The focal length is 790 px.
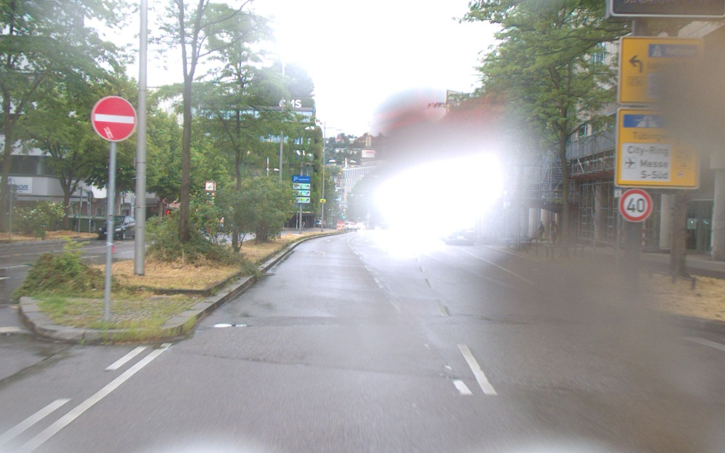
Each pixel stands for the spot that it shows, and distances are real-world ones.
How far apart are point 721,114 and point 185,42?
2301 cm

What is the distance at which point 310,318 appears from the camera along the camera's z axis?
43.7 feet

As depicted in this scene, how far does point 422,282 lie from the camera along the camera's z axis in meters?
21.3

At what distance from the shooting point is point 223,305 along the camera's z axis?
49.1 ft

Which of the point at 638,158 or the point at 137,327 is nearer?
the point at 137,327

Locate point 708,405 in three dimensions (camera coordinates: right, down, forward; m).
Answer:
(3.08, 1.52, 7.09)

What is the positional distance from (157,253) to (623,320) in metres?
12.6

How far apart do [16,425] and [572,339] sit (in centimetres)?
738

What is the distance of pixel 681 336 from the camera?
11.2m

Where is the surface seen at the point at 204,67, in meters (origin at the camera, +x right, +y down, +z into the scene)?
(-5.26, -5.03, 26.15)

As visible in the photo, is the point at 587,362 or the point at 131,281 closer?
the point at 587,362

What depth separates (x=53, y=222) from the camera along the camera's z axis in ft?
158

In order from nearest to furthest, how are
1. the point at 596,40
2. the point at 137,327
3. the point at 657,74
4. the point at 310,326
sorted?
1. the point at 137,327
2. the point at 310,326
3. the point at 657,74
4. the point at 596,40

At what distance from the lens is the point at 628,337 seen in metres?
11.1

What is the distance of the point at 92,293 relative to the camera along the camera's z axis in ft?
47.1

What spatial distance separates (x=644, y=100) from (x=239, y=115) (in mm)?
19483

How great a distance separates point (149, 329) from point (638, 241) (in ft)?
136

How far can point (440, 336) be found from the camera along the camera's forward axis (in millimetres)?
10963

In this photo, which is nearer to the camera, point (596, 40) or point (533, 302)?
point (533, 302)

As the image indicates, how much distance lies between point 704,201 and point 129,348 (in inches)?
1419

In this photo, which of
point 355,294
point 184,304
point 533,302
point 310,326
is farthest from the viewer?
point 355,294

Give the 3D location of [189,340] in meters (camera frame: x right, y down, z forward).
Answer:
(-2.45, 1.54, 11.17)

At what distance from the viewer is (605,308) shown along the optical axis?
566 inches
